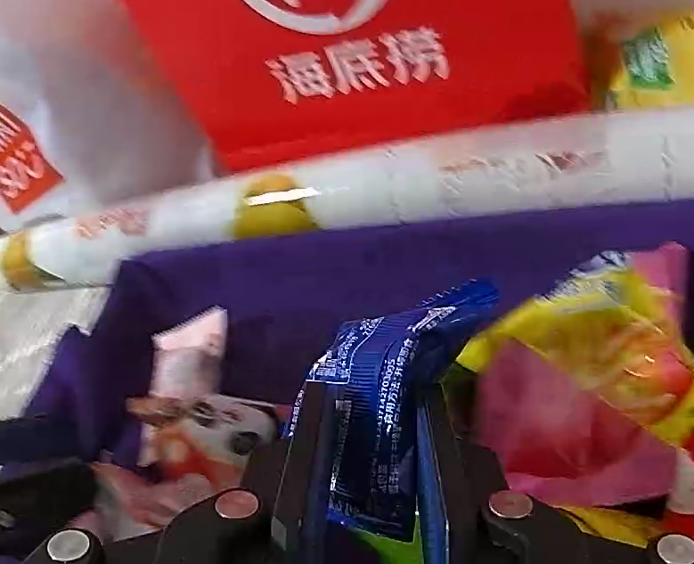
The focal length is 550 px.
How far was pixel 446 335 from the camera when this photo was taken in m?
0.129

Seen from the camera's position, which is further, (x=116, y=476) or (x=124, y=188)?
(x=124, y=188)

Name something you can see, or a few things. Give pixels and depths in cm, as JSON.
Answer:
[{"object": "blue packet", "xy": [363, 437], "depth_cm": 11.4}]

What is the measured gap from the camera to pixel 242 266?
28.9cm

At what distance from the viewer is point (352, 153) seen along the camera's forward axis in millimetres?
259

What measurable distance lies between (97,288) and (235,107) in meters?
0.182

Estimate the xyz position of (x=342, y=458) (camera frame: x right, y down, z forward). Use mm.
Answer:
(-1, 38, 114)

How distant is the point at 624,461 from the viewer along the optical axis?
5.88 inches

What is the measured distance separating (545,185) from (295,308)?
0.447 ft

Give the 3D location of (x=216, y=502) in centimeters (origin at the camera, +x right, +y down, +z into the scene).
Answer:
(-2.1, 3.5, 8.1)

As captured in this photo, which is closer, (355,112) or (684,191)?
(684,191)

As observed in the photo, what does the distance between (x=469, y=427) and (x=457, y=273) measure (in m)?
0.092

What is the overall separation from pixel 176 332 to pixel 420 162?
0.158 m

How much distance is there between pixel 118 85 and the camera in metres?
0.314

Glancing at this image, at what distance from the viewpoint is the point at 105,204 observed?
0.350 metres

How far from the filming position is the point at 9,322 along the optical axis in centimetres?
40.7

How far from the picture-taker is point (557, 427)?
0.155 metres
